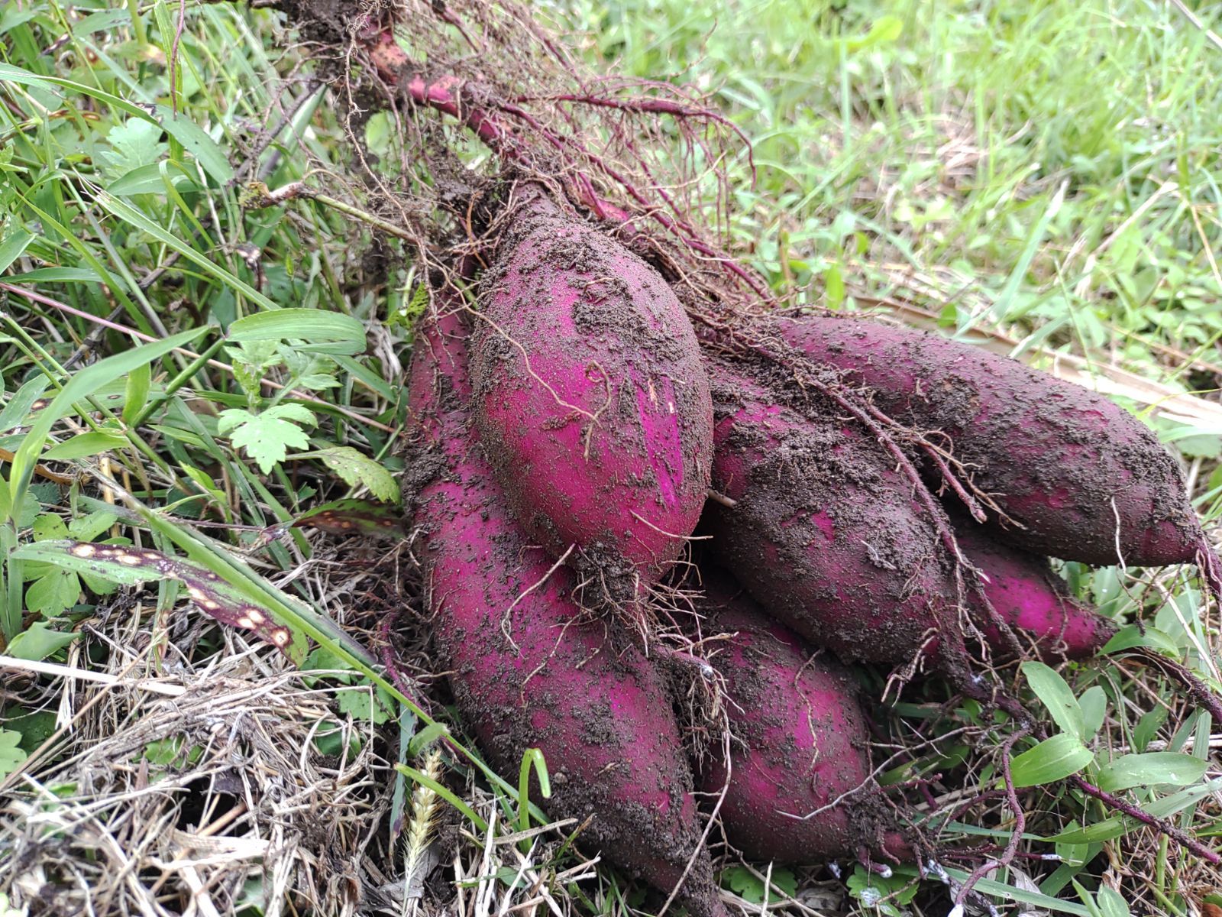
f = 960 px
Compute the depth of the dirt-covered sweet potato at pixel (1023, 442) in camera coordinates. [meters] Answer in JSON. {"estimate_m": 0.310}
